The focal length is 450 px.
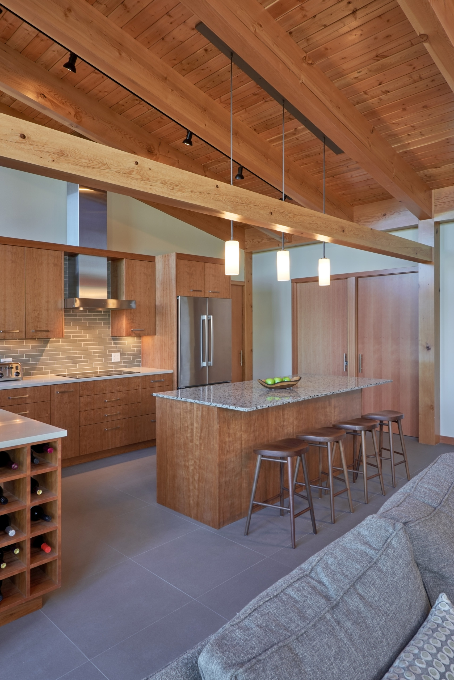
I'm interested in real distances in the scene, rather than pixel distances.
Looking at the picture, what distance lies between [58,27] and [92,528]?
11.4 ft

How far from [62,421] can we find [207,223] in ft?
12.4

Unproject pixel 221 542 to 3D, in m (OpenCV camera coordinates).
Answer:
(-0.04, 1.39, 3.07)

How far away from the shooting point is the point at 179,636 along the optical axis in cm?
212

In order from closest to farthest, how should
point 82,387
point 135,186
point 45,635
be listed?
point 45,635
point 135,186
point 82,387

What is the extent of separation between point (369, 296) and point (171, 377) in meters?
3.03

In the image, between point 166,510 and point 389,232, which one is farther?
point 389,232

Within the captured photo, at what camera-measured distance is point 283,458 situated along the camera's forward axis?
11.4 feet

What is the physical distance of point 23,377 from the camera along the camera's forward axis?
16.0 feet

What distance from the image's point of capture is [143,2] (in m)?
3.09

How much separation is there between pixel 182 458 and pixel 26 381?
206cm

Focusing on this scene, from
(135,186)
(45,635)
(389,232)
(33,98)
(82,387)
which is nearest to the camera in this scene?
(45,635)

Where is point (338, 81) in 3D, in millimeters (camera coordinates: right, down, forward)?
(914, -2128, 3676)

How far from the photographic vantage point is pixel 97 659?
198 cm

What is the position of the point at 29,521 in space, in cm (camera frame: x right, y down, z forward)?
(-100, 92, 228)

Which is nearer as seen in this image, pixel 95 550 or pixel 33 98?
pixel 95 550

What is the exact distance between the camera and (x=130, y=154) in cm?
256

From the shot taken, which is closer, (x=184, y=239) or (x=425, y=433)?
(x=425, y=433)

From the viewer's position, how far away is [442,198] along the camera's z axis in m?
5.40

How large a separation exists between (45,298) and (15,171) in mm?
1444

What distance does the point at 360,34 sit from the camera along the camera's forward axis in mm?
3176

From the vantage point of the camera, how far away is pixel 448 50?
114 inches

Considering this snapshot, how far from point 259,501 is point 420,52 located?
12.0 ft
